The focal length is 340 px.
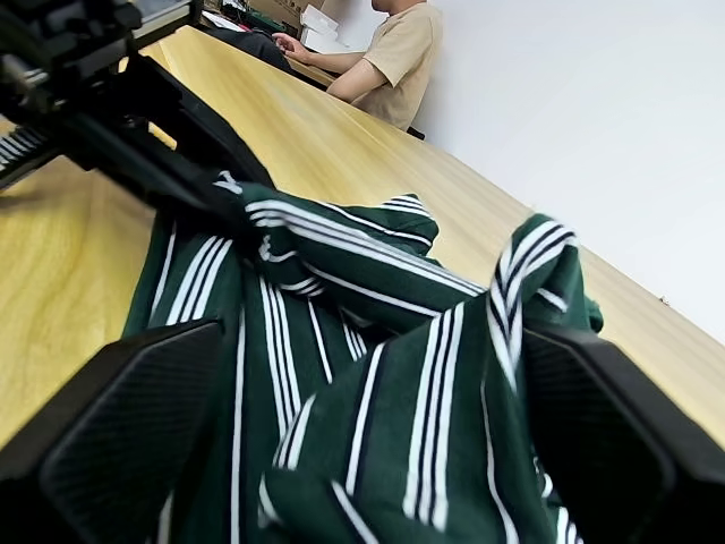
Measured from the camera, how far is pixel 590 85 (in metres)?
0.710

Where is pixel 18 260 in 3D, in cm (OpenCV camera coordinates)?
(-12.9, -1.2, 12.8)

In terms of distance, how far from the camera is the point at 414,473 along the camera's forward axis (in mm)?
83

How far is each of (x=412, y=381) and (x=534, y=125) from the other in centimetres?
90.7

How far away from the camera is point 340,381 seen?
100 millimetres

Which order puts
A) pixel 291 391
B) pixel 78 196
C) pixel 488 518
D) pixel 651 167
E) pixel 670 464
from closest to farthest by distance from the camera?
pixel 670 464
pixel 488 518
pixel 291 391
pixel 78 196
pixel 651 167

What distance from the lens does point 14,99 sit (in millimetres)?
129

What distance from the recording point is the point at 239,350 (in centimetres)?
12.5

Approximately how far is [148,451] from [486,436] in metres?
0.072

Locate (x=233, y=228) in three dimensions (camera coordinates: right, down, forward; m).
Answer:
(-0.055, -0.027, 0.148)

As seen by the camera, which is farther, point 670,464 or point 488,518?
point 488,518

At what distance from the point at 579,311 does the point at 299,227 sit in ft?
0.351

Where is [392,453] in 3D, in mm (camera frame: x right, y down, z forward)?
(8, 41, 86)

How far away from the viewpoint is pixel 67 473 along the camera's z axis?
4.8 centimetres

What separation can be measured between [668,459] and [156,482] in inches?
3.41

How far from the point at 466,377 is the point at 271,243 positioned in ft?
0.330

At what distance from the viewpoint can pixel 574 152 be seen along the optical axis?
0.735 m

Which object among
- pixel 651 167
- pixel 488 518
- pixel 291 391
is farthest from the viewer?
pixel 651 167

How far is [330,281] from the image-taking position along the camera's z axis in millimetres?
155

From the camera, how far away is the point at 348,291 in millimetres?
154

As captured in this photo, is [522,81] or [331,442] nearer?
[331,442]

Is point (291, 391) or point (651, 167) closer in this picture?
point (291, 391)

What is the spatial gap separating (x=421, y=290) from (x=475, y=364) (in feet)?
0.207
